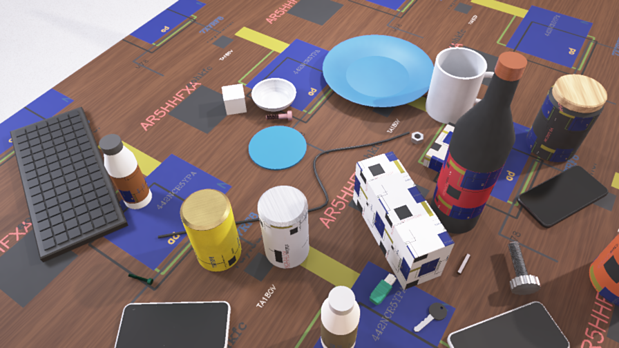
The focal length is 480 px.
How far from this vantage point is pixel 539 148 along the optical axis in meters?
0.814

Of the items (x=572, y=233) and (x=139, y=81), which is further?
(x=139, y=81)

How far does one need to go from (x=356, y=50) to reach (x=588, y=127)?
464 mm

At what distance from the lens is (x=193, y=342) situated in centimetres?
63.3

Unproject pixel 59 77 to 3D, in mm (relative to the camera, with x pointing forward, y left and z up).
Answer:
(2407, 1255, 483)

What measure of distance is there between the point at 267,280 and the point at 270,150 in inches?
9.73

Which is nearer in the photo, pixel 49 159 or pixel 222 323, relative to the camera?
pixel 222 323

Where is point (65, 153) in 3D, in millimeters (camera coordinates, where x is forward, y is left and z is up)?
(833, 424, 35)

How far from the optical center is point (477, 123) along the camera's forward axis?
1.922ft

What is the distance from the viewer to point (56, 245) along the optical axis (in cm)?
72.2

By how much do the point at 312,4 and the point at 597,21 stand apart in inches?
25.40

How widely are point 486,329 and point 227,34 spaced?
794 millimetres

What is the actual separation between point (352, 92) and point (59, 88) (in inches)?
23.10

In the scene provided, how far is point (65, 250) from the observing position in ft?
2.374

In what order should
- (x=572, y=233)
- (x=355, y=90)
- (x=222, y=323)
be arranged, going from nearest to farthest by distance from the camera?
(x=222, y=323) < (x=572, y=233) < (x=355, y=90)

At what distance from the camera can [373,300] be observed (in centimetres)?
66.4

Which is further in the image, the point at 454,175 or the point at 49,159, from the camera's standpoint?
the point at 49,159

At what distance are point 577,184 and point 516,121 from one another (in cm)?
16.3

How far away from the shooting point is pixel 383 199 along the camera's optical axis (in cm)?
66.8

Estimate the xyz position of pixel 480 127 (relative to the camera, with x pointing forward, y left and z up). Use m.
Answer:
(0.584, -0.208, 0.057)

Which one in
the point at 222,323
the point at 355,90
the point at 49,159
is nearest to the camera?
the point at 222,323

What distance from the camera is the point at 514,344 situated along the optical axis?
24.58 inches

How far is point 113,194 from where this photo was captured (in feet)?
2.560
